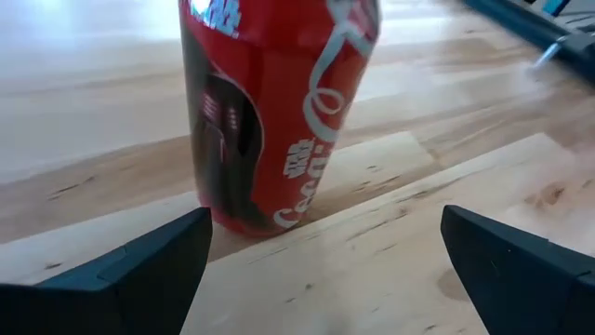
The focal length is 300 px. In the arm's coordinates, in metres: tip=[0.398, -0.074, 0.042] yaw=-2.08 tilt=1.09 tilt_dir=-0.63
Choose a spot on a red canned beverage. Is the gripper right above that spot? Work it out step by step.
Red canned beverage: pixel (277, 52)
Where the gripper would land: (295, 279)
Offset right in the picture ≈ -0.028 m
Offset up in the picture ≈ 0.016 m
Picture right, in the arm's axes = (cos(yaw), sin(yaw)) = (cos(-2.08), sin(-2.08)) = (-0.487, -0.873)
Picture up, in the arm's axes = (-sin(yaw), cos(yaw)) = (0.873, -0.487)
Move = offset right · picture right + offset up · picture up = -0.028 · (-0.487, -0.873) + 0.016 · (0.873, -0.487) = (0.028, 0.017) m
New position = tip + move = (0.398, -0.074) + (0.028, 0.017) = (0.426, -0.057) m
Length of the move = √(0.028² + 0.017²) = 0.033 m
Lined up (within 0.02 m)? 0.033 ≥ 0.02, so no
